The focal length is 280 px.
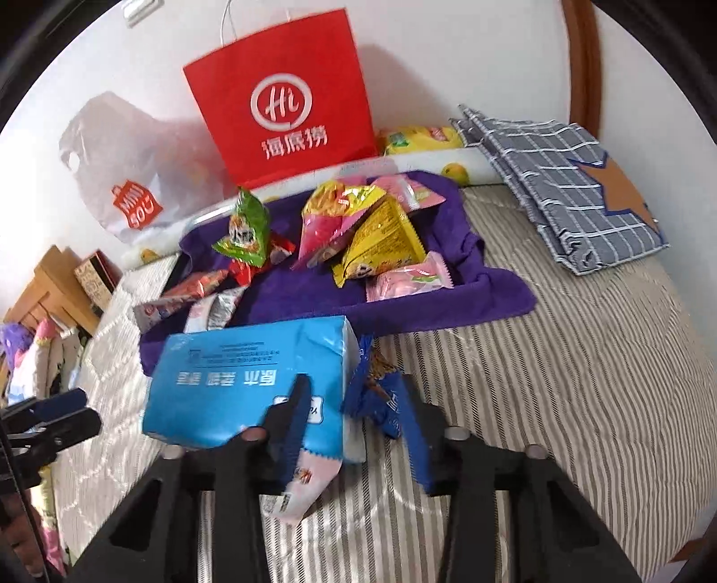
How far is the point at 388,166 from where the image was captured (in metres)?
0.318

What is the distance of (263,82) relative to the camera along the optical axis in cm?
24.9

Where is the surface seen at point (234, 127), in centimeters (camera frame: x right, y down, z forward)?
(-16.9, -25.9, 29.7)

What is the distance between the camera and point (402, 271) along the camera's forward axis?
205mm

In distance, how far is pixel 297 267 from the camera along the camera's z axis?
0.806 feet

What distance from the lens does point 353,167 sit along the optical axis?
323 mm

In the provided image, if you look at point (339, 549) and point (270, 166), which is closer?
point (339, 549)

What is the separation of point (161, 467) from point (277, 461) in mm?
36

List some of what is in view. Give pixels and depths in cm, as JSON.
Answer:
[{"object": "striped bed", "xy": [560, 381], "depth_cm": 16.3}, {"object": "big blue tissue pack", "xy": [242, 381], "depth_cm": 14.9}, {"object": "red paper bag", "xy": [287, 99], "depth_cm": 27.4}, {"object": "small blue snack packet", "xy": [374, 395], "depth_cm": 15.1}, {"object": "purple towel", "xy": [314, 296], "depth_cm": 25.6}]

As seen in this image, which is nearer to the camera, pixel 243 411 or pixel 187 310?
pixel 243 411

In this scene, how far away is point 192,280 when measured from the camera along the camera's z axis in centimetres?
25.8

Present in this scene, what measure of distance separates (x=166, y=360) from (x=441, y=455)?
0.195m

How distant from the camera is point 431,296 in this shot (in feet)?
0.628

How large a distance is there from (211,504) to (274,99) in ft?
1.456

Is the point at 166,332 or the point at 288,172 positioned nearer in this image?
the point at 166,332

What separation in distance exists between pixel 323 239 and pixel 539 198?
232 mm

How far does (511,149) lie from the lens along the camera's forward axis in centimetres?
25.0

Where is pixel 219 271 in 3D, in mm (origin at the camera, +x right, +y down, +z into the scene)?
(-147, -45, 274)
